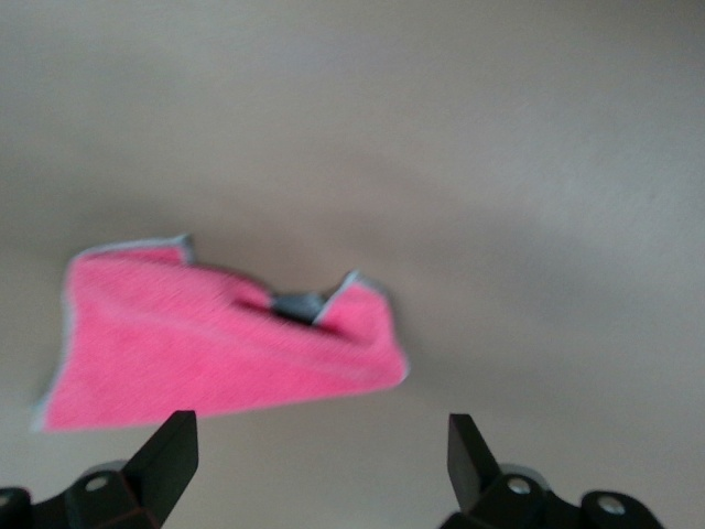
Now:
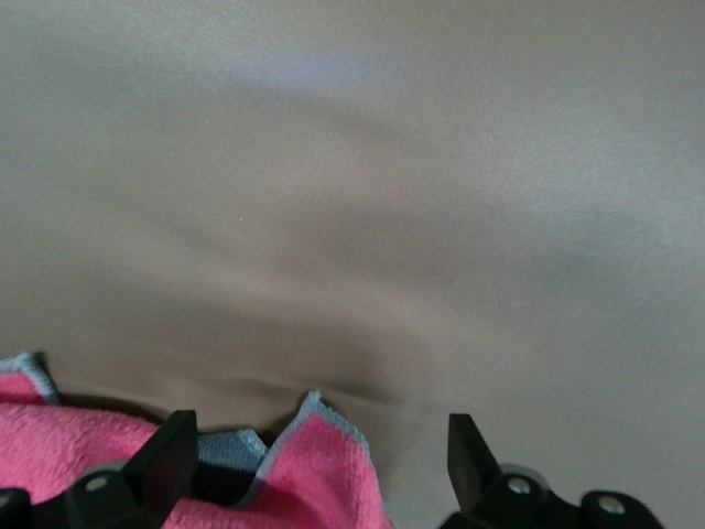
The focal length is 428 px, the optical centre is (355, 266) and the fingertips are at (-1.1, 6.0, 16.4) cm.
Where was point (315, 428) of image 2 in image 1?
[355, 289]
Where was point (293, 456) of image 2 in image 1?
[342, 303]
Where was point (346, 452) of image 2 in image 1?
[373, 302]
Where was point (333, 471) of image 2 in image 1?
[364, 311]
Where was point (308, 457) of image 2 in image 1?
[351, 304]
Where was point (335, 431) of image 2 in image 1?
[367, 289]
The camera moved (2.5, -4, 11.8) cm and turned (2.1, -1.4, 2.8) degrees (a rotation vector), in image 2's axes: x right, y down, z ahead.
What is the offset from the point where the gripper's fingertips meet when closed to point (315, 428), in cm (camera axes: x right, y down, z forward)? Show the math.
Same point in image 1: (355, 289)
Lens distortion: small
With the camera's turn undone = (355, 289) rotated by (-2.1, 1.4, -2.8) degrees = (367, 304)
Shift in y = 304 - 428 = -124 px
Pixels from centre = 304 - 266 = 38 px
Depth = (focal length × move down - pixels from centre × move ahead) / shift = (428 × (-4) - 38 × 11.8) / (-124) = (-1712 - 448.4) / (-124) = -2160.4 / (-124) = 17.4 cm
Right of the camera = (x - centre x) × depth / focal length = (315 - 355) × 17.4 / 428 = -1.6 cm
Down from the camera = (y - centre y) × depth / focal length = (428 - 266) × 17.4 / 428 = 6.6 cm
Offset = (right, down, depth) - fingertips = (-1.6, 6.6, 17.4) - (-1.1, 6.0, 16.4) = (-0.5, 0.6, 1.0) cm
Between the fingers? maybe
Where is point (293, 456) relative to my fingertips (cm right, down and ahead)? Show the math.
Same point in image 1: (342, 303)
Lens distortion: small
With the camera's turn undone = (342, 303) rotated by (-2.1, 1.4, -2.8) degrees = (355, 319)
Shift in y = 319 - 456 = -137 px
Pixels from centre = 319 - 266 = 53 px
Depth = (focal length × move down - pixels from centre × move ahead) / shift = (428 × (-4) - 53 × 11.8) / (-137) = (-1712 - 625.4) / (-137) = -2337.4 / (-137) = 17.1 cm
Right of the camera = (x - centre x) × depth / focal length = (293 - 355) × 17.1 / 428 = -2.5 cm
Down from the camera = (y - centre y) × depth / focal length = (456 - 266) × 17.1 / 428 = 7.6 cm
Offset = (right, down, depth) - fingertips = (-2.5, 7.6, 17.1) - (-1.1, 6.0, 16.4) = (-1.4, 1.6, 0.7) cm
Between the fingers? maybe
